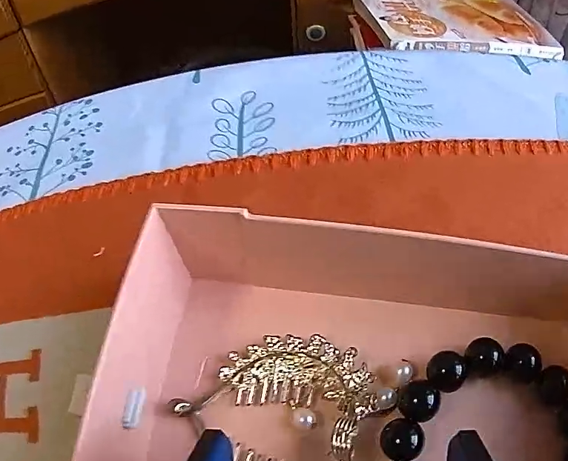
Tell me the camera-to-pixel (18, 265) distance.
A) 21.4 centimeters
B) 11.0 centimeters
A)
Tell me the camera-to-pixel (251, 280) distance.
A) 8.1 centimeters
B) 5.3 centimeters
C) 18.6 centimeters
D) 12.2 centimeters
C)
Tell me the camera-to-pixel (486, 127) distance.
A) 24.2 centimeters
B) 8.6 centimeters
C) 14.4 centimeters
A)
